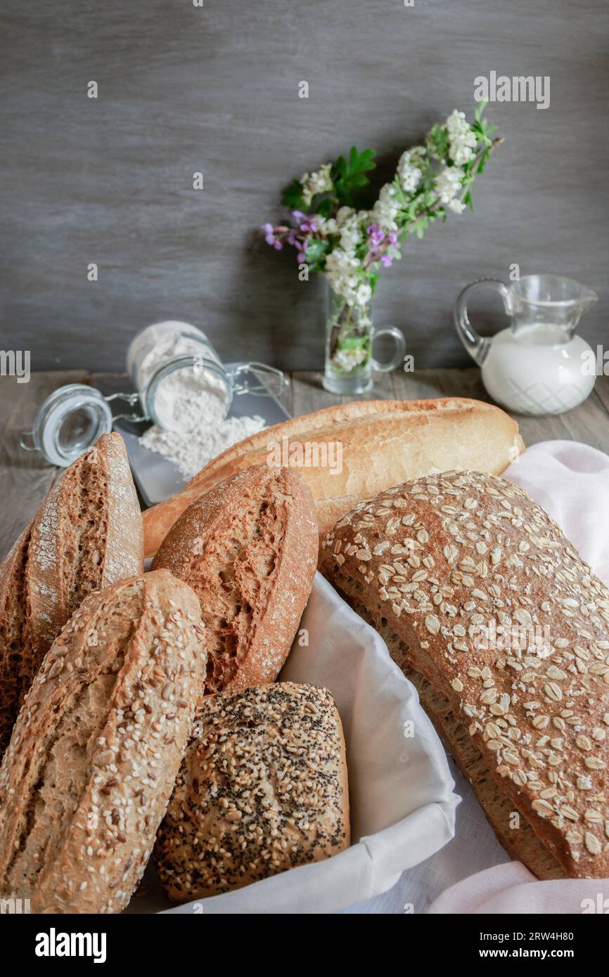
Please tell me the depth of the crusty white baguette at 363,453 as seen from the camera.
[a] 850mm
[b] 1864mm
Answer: [a]
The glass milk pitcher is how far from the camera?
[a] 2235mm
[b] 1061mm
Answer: [b]
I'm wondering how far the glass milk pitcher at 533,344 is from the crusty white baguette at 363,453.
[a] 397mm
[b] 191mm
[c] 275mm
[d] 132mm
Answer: [c]
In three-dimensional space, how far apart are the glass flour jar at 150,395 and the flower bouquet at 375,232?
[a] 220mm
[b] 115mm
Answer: [a]
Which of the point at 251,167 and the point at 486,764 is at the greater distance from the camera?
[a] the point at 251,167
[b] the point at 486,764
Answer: [a]
